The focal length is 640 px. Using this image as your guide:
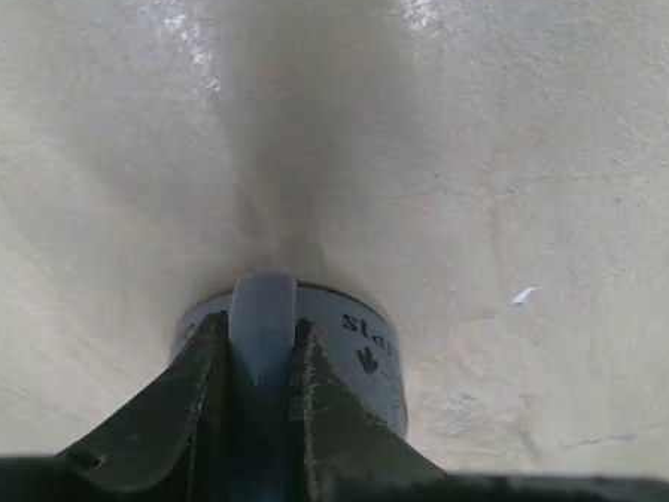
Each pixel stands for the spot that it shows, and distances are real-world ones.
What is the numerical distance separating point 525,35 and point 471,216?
1.86 inches

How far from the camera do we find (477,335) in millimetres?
190

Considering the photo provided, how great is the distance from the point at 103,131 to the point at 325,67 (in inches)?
2.02

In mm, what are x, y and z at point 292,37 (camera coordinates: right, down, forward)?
(-8, -42, 123)

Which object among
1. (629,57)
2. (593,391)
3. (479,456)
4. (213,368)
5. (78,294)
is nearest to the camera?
(213,368)

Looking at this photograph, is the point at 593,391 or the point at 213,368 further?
the point at 593,391

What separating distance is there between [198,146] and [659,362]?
0.498ft

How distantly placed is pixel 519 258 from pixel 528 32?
6.3 centimetres

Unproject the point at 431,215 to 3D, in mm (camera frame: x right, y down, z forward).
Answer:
(23, -9, 156)

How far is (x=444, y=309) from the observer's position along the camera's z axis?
0.594ft

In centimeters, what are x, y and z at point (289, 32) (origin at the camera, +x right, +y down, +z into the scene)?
(-0.9, -4.2, 12.2)

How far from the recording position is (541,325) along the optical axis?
0.19 m

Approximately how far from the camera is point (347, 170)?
0.15 metres

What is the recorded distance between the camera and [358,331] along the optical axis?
0.17 m

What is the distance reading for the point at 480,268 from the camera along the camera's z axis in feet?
0.56

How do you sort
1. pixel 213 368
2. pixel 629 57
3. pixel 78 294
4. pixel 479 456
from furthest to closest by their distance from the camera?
pixel 479 456, pixel 78 294, pixel 629 57, pixel 213 368

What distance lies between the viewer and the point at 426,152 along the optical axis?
5.63 inches

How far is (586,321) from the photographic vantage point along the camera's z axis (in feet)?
0.60

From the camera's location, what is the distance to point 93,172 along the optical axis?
146mm

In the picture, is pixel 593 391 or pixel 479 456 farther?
pixel 479 456

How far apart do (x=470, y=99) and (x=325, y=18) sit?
1.37 inches

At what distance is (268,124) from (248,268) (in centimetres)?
4.7

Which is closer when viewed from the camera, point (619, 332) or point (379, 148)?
point (379, 148)
